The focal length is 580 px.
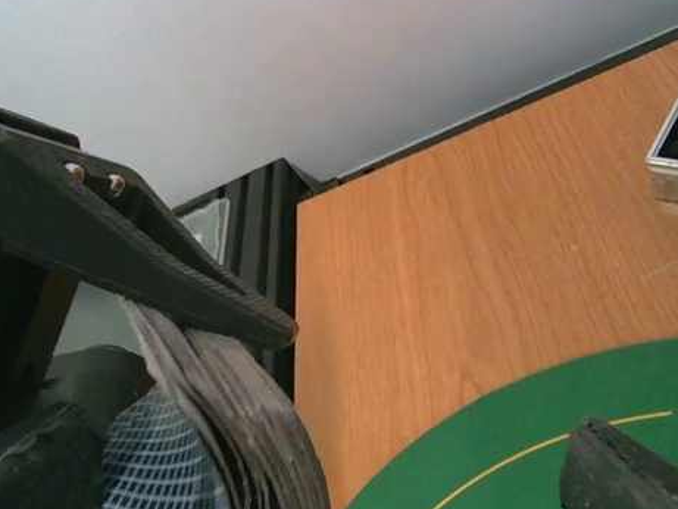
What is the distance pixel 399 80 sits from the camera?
1.591 ft

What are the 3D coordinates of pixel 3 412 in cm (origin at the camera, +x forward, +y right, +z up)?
(14.8, -8.7, -4.1)

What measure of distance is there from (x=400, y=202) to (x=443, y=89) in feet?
0.407

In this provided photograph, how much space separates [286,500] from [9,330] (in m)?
0.098

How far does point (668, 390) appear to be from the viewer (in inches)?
10.84

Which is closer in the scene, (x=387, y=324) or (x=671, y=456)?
(x=671, y=456)

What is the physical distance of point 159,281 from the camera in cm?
12.5

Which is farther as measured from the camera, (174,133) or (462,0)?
(174,133)

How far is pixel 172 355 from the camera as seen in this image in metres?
0.113

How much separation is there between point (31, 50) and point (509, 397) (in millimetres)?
439

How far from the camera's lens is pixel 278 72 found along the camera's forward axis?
476 mm

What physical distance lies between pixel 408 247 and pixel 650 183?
0.512 feet

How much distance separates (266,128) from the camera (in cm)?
52.2

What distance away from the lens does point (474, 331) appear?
34.7 cm

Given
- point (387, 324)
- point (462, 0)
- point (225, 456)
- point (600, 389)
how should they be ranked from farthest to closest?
point (462, 0)
point (387, 324)
point (600, 389)
point (225, 456)

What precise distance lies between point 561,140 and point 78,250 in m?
0.349

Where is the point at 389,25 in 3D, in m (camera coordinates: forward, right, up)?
(0.445, 0.039, 0.179)

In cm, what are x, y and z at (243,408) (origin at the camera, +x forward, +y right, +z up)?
(9.8, -1.6, -2.6)

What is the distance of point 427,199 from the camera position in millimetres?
426

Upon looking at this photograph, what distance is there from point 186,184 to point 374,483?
364 mm

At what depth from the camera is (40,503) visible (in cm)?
7.8

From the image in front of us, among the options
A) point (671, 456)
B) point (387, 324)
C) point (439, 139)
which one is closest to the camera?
point (671, 456)

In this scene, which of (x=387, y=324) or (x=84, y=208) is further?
(x=387, y=324)
